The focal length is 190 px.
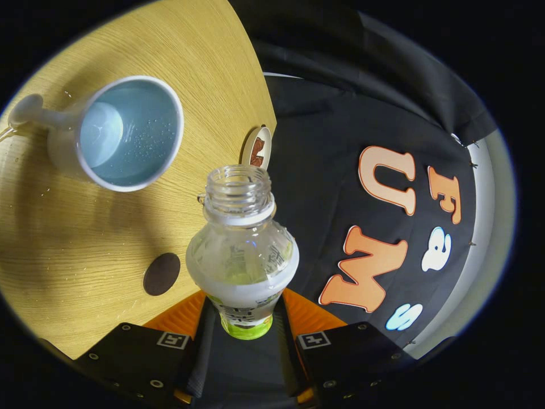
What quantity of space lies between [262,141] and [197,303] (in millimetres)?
546

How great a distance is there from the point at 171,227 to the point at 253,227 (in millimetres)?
270

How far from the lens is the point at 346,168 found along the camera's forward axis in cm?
67.0

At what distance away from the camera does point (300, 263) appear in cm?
61.9

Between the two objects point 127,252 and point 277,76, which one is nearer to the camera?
point 127,252

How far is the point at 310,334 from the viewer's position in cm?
6.8

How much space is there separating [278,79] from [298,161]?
22.37 inches

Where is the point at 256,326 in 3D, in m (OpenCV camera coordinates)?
(-0.009, 0.119, 0.126)

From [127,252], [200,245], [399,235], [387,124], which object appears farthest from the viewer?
[387,124]

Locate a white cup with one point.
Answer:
[130, 133]

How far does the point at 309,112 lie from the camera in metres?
0.751

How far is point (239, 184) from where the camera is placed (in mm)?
73

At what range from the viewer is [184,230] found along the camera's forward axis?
33.2 cm

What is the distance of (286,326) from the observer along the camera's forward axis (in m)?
0.084

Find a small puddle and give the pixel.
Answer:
[0, 136]

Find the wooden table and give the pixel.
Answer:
(48, 238)

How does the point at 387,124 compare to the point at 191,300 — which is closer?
the point at 191,300

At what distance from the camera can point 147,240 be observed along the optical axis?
0.773 feet

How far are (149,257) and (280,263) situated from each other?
266 millimetres

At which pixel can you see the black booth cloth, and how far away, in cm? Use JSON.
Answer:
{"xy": [360, 113], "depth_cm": 71.0}

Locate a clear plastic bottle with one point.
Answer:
(241, 255)

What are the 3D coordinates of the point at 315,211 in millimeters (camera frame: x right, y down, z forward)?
(154, 26, 653)

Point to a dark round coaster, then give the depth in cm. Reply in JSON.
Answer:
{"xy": [162, 274], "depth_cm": 28.5}
